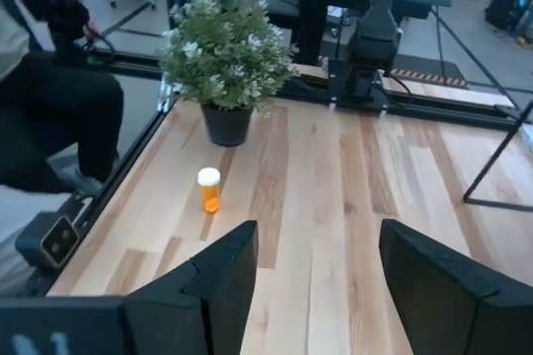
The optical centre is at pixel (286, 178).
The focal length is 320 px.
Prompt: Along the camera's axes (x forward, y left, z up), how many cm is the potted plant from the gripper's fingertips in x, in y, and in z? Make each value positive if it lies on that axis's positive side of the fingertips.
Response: (30.4, 9.4, 17.7)

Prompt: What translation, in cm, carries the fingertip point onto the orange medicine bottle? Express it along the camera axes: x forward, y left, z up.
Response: (28.8, 11.1, 1.7)

